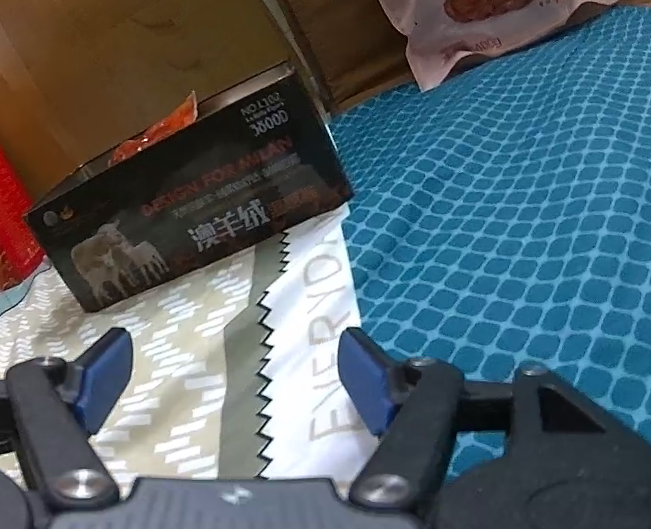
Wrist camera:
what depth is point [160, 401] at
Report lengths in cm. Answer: 20.1 centimetres
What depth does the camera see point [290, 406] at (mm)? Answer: 182 millimetres
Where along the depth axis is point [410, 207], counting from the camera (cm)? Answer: 24.7 centimetres
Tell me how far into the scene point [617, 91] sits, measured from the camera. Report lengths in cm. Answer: 25.0 centimetres
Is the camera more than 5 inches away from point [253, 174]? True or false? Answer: true
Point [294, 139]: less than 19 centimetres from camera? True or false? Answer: false
